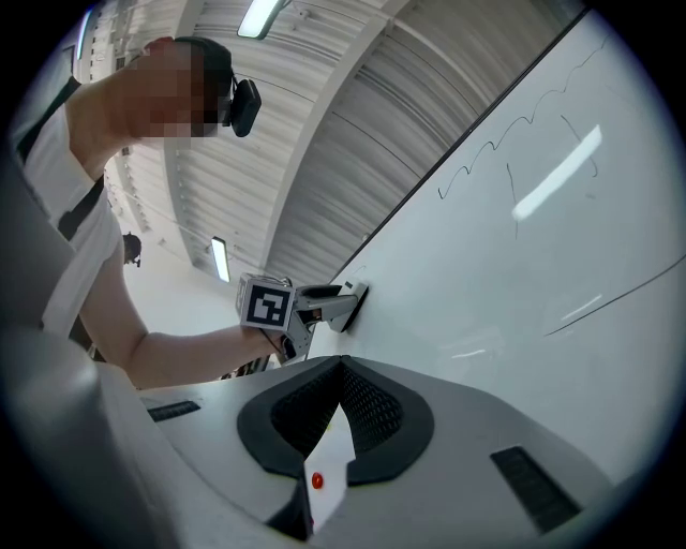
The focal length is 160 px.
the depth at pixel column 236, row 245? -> Close to 227.3 cm.
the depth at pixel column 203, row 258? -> Close to 264.3 cm.
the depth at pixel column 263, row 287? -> Close to 19.9 cm.
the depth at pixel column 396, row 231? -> Close to 31.7 cm.
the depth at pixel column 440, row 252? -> Close to 18.8 cm.
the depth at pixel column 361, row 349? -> Close to 26.1 cm.
